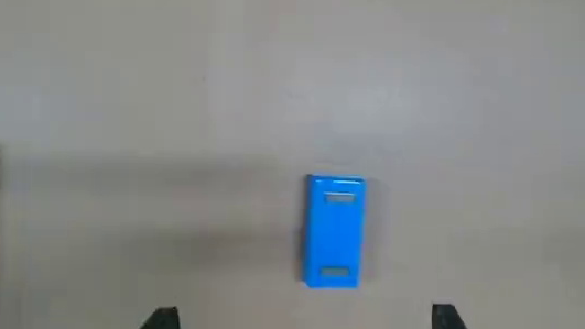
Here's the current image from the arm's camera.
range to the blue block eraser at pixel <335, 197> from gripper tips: 25.2 centimetres.
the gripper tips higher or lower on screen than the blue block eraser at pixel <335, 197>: Lower.
